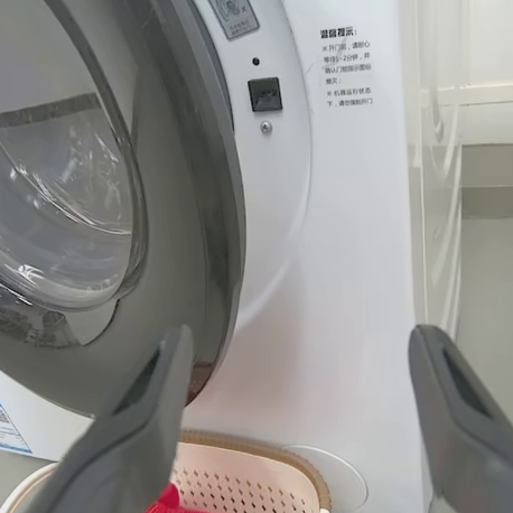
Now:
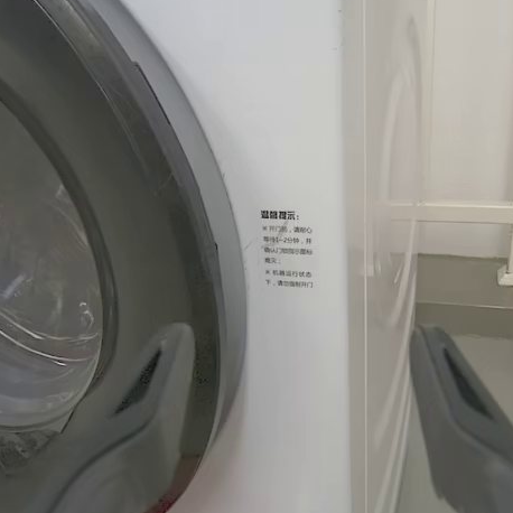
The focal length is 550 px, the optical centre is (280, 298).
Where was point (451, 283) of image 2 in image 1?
[495, 168]
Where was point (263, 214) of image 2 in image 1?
[323, 34]
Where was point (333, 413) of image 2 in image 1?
[395, 231]
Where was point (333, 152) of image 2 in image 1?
out of view
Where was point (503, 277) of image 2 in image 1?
out of view
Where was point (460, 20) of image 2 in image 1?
out of view
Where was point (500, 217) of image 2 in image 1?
out of view
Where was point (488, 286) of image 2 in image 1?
out of view
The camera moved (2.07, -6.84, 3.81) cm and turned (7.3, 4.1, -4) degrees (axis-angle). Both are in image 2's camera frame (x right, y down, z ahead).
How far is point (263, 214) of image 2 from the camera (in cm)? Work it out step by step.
In image 1: (323, 34)
Lens distortion: small
With the camera's turn undone = (323, 34) rotated by (-7.3, -4.1, 4) degrees = (297, 119)
Shift in y = 119 - 214 = -95 px
Pixels from centre = 119 - 298 = -179 px
Depth = (focal length * move down - pixels from centre * move ahead) / shift = (550 * (-6.84) - (-179) * 3.81) / (-95) = (-3762 - (-681.99)) / (-95) = -3080.01 / (-95) = 32.4 cm
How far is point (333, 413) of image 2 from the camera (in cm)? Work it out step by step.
In image 1: (395, 231)
Lens distortion: small
With the camera's turn undone = (395, 231) rotated by (-7.3, -4.1, 4) degrees = (356, 308)
Shift in y = 308 - 413 = -105 px
Pixels from centre = 308 - 298 = 10 px
Depth = (focal length * move down - pixels from centre * move ahead) / shift = (550 * (-6.84) - 10 * 3.81) / (-105) = (-3762 - 38.1) / (-105) = -3800.1 / (-105) = 36.2 cm
